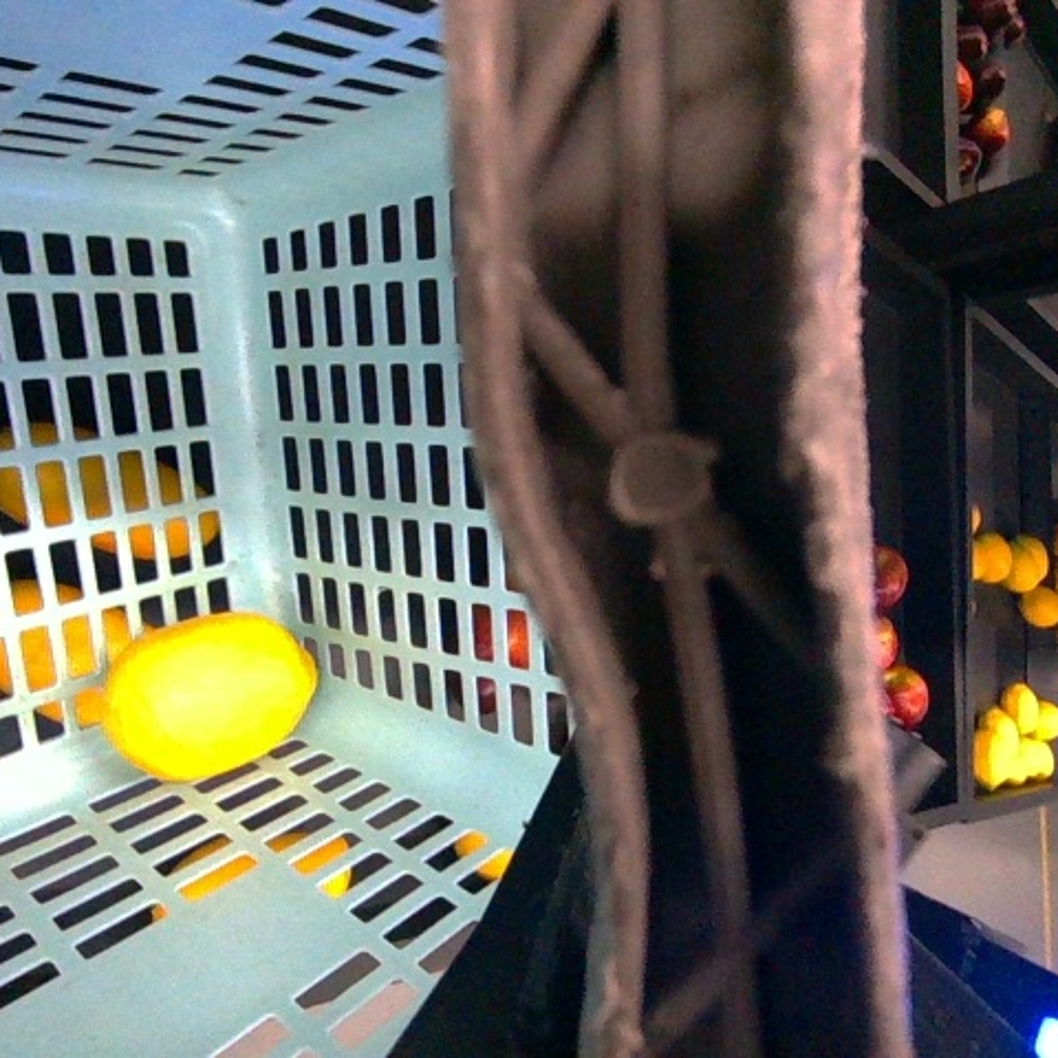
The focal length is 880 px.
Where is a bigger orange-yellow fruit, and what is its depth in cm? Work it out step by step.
Position in the image: (210, 693)
Endpoints: (185, 623), (232, 765)
Apparent size = sqrt((232 - 185)^2 + (765 - 623)^2) = 150 px
Real size: about 5.5 cm
Distance from the camera = focal length * real size / apparent size = 880 * 5.5 / 150 = 32.3 cm
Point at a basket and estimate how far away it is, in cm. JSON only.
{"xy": [150, 225], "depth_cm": 30.5}
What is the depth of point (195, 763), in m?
0.312
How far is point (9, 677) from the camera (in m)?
0.291
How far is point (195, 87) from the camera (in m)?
0.223
